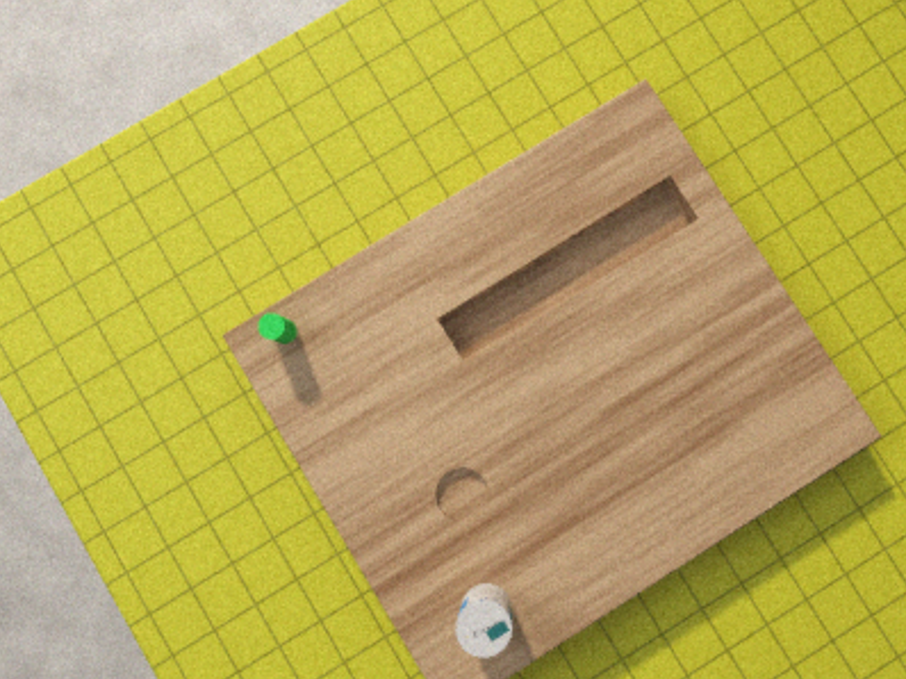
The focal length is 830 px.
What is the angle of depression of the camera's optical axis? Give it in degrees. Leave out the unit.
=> 83
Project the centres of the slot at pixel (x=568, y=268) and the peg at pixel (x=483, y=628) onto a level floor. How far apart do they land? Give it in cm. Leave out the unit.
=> 12.6
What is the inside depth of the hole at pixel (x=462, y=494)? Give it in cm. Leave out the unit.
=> 0.3
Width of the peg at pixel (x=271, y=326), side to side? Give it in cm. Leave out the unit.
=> 0.9
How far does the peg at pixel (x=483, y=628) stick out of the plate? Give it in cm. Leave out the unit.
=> 2.7
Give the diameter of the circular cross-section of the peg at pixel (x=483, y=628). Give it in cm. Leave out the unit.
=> 1.8
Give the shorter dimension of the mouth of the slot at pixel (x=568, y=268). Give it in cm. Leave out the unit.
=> 2.0
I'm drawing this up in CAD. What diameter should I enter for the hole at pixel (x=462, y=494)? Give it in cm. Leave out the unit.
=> 1.9
